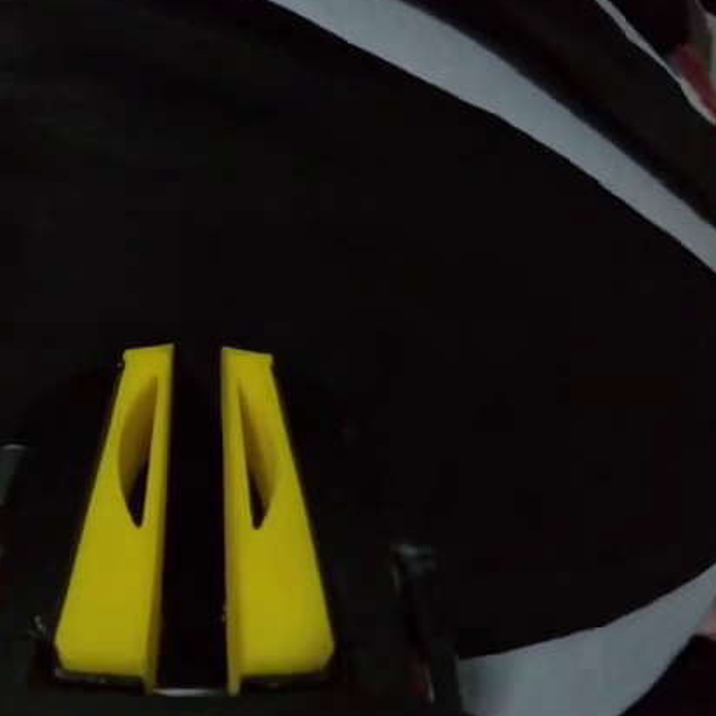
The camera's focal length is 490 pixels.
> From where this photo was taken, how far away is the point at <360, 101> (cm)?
23.3 cm, roughly.
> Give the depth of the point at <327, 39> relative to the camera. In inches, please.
The point at <327, 39> sits about 9.0 in away.
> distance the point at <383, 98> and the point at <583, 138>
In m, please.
Close to 0.190 m.
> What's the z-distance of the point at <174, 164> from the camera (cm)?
The point at <174, 164> sits about 18.3 cm away.
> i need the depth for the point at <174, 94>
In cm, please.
18.8 cm from the camera.
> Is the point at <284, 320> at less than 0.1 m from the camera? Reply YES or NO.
NO
